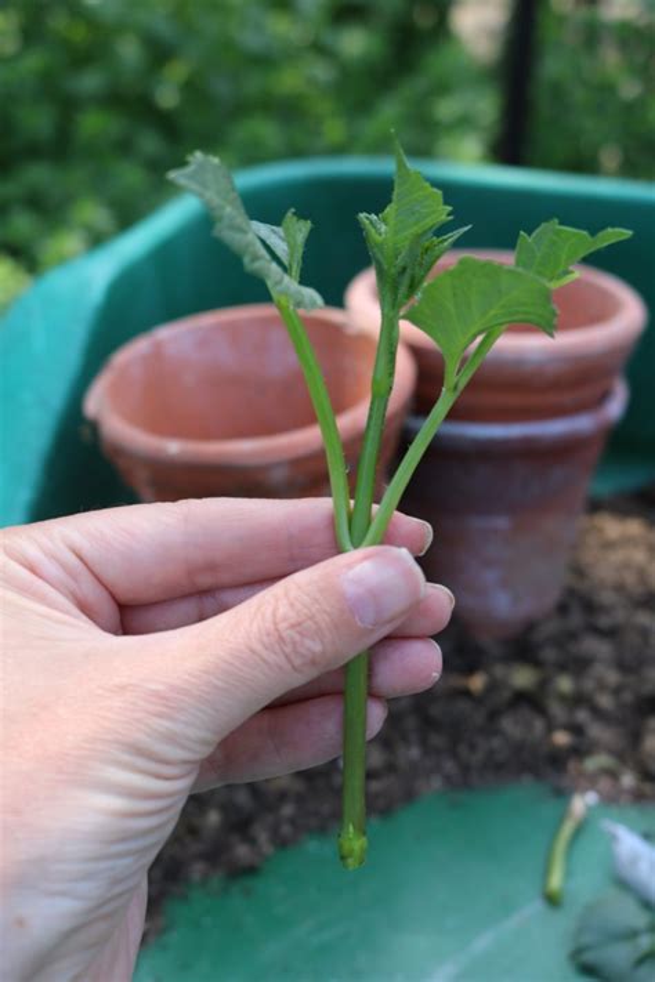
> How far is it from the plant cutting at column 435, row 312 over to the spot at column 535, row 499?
28.8 cm
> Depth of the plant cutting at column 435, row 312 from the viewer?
35.9 cm
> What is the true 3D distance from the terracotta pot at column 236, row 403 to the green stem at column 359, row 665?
24.8 cm
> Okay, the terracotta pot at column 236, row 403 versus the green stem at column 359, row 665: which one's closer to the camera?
The green stem
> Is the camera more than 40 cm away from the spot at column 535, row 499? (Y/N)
Y
